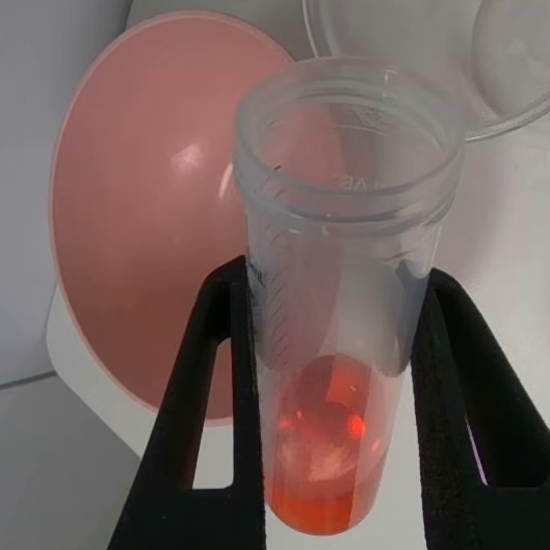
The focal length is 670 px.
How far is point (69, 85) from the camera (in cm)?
34.3
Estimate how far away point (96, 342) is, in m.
0.29
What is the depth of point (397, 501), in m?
0.30
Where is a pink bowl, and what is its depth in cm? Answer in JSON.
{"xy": [145, 200], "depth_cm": 31.0}
